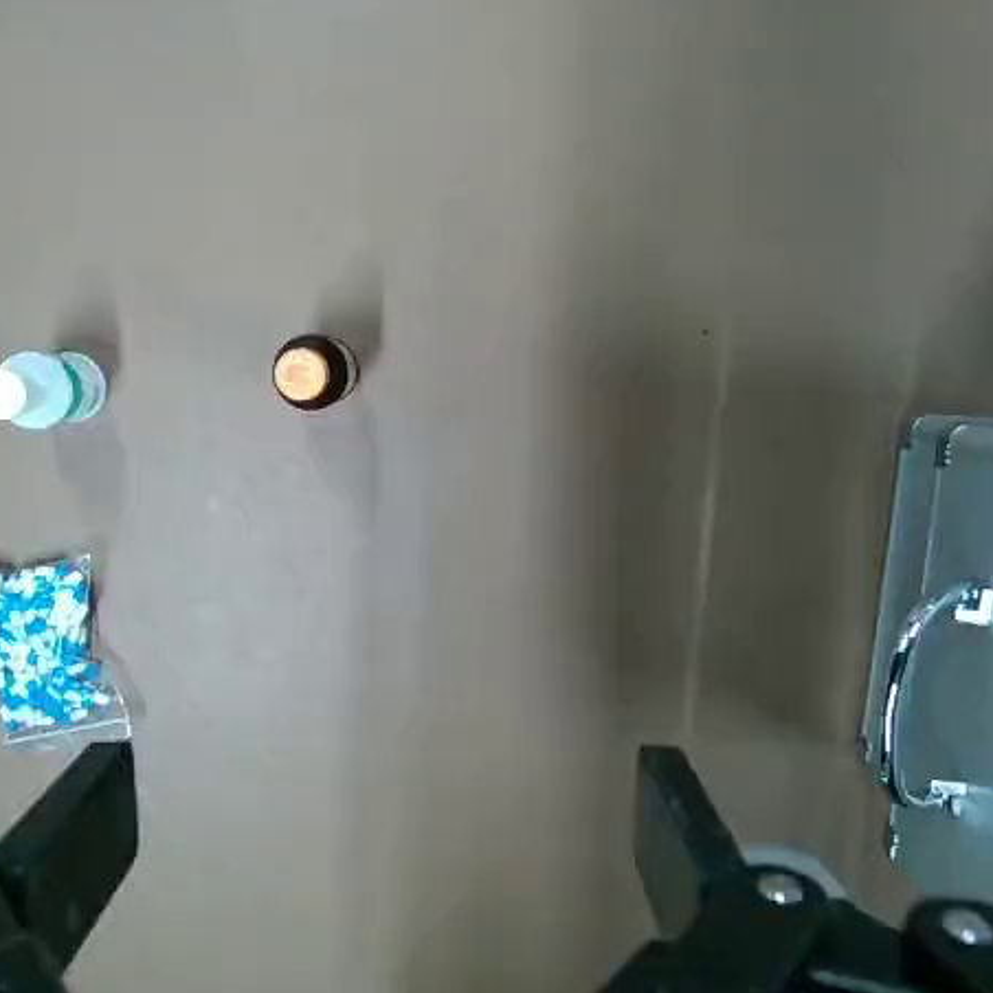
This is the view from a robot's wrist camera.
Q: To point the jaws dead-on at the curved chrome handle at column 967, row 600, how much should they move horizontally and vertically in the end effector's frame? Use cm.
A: 25.2 cm to the right / 3.5 cm down
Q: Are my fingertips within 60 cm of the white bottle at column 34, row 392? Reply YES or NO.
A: YES
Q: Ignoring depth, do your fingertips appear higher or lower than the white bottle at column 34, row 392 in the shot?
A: lower
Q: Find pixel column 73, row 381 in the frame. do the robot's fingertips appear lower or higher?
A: lower
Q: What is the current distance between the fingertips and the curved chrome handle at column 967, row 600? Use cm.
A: about 35.1 cm
